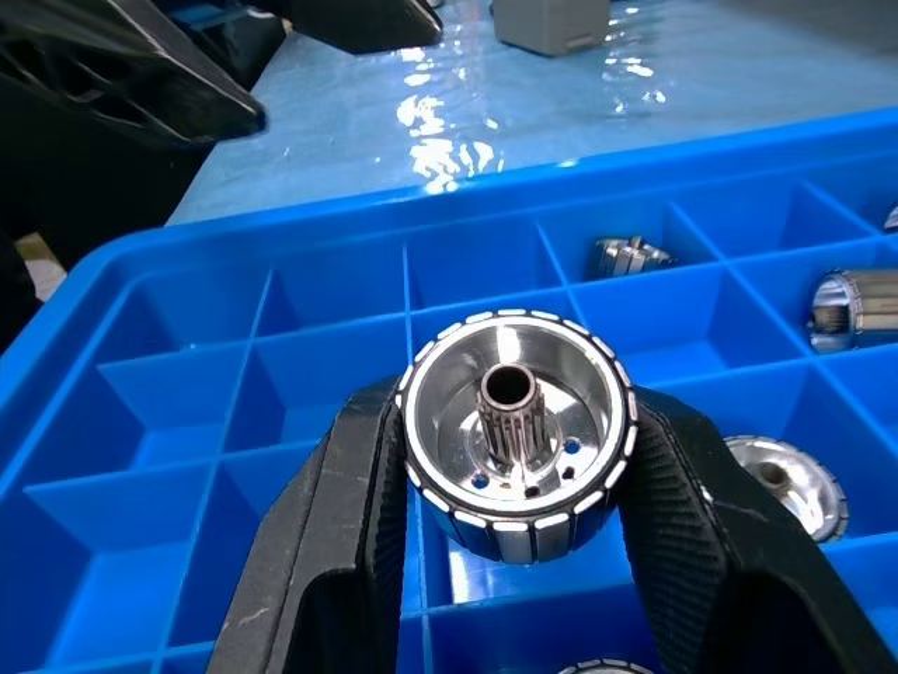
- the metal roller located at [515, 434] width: 3.4 centimeters.
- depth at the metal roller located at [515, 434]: 8.1 centimeters.
